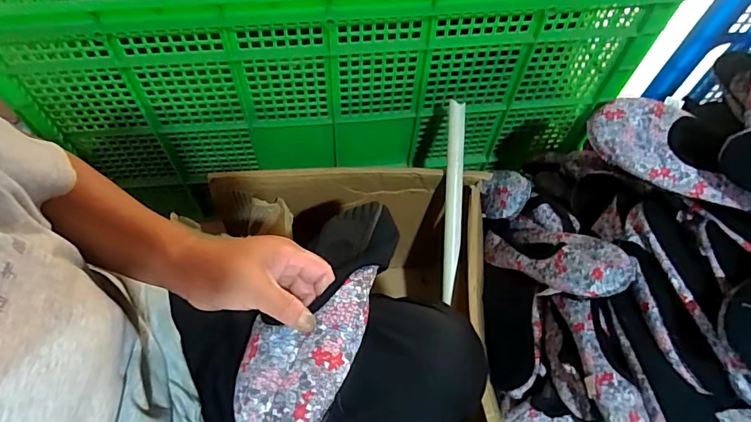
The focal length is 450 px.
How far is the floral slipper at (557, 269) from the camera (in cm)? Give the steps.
Opposite edges: (484, 248), (635, 276)
Real size across the view ~ 21.7 cm
Size in pixels = sqrt((635 - 484)**2 + (276 - 248)**2) = 154 px
Depth = focal length * real size / size in pixels = 450 * 21.7 / 154 = 63.4 cm
